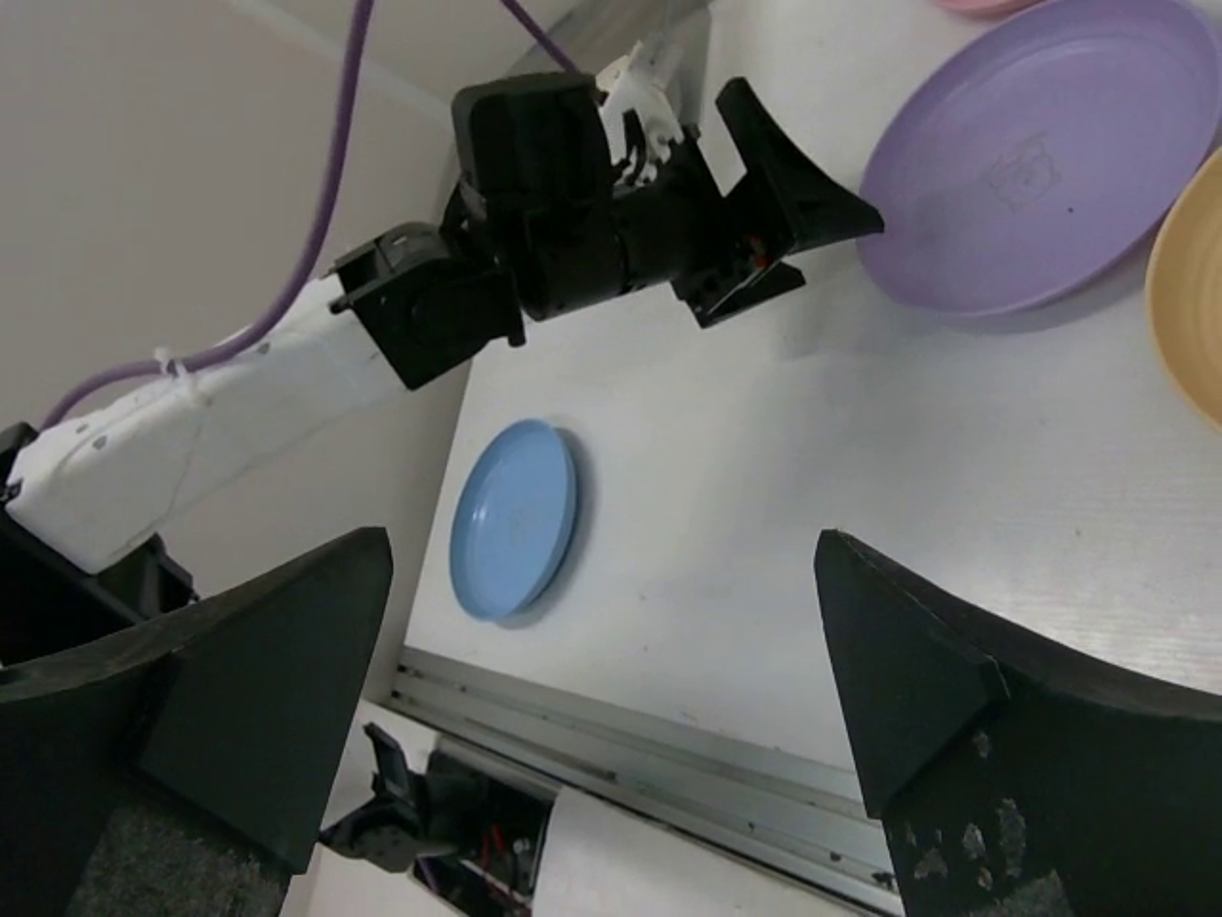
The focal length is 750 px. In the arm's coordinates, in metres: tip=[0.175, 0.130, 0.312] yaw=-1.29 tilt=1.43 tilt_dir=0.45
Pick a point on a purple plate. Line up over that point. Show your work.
Purple plate: at (1058, 134)
Where the gripper would land: (1139, 707)
Error right in the image ≈ 0.047 m (measured parallel to the ground, though from here the point appears left of the landing spot)
Error up in the image ≈ 0.309 m
Image right, in the arm's axes = (cos(yaw), sin(yaw)) = (cos(-1.29), sin(-1.29)) = (0.277, -0.961)
Image up, in the arm's axes = (-sin(yaw), cos(yaw)) = (0.961, 0.277)
Move = error right × image right + error up × image up = 0.047 × (0.277, -0.961) + 0.309 × (0.961, 0.277) = (0.310, 0.040) m
New position = tip + move = (0.175, 0.130) + (0.310, 0.040) = (0.485, 0.170) m
Length of the move = √(0.310² + 0.040²) = 0.313 m
Lined up before moving (within 0.02 m)? 0.313 ≥ 0.02, so no
